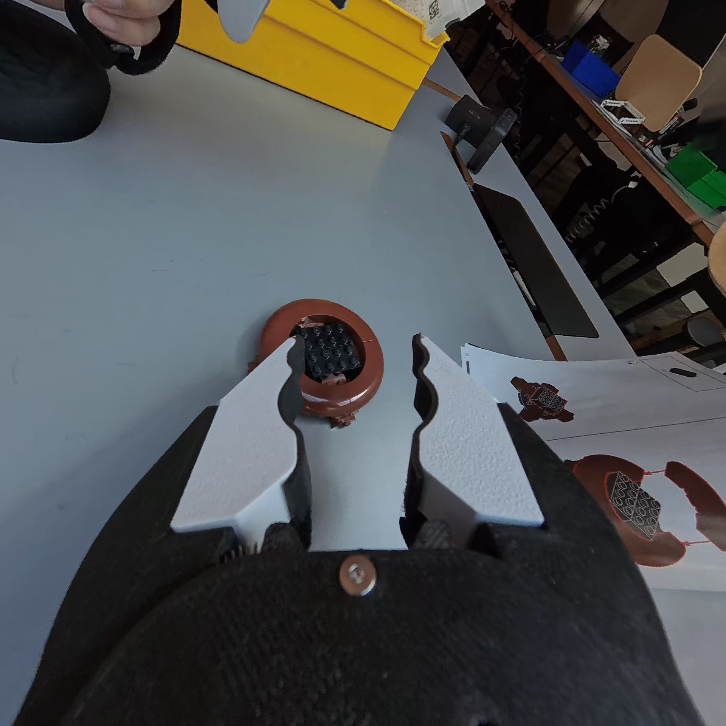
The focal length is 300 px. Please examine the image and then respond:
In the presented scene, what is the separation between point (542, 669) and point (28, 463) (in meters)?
0.177

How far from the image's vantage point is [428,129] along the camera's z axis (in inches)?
18.13

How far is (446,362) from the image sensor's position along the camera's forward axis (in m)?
0.112

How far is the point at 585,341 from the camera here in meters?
0.356

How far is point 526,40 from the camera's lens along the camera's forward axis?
1654 millimetres

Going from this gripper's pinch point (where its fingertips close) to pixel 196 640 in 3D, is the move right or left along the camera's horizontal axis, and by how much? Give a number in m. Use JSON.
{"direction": "left", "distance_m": 0.022}

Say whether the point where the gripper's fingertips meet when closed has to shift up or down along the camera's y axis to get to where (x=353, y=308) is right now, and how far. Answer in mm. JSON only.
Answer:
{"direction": "up", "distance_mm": 28}

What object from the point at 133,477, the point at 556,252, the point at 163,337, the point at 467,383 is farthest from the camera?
the point at 556,252

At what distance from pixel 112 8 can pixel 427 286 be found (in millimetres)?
251

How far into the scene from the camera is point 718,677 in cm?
13.6

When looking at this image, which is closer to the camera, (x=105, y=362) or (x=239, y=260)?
(x=105, y=362)

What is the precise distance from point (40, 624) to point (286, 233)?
0.782 ft

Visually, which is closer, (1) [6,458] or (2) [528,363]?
(1) [6,458]

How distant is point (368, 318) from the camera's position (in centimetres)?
23.3

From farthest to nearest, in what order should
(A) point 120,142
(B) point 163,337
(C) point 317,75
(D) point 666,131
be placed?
(D) point 666,131, (C) point 317,75, (A) point 120,142, (B) point 163,337

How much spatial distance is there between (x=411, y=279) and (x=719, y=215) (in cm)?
209.8

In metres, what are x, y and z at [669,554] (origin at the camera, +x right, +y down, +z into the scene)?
(0.141, 0.089, 0.141)

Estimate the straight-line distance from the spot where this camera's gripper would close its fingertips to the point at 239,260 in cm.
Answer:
11.5

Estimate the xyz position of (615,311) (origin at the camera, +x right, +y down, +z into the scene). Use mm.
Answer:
(1968, -405, 2375)

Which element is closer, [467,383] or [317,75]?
[467,383]

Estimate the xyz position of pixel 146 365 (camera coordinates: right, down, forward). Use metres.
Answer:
(-0.110, 0.001, 0.155)

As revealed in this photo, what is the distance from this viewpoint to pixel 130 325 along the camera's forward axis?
0.161 meters

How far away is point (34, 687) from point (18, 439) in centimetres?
12.4

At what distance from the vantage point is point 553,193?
9.804ft

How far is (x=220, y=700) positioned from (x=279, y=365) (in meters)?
0.084

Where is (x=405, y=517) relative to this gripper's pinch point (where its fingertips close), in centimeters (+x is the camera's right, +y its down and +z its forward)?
(2.6, 10.1, 2.0)

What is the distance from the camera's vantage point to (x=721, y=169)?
4.534 feet
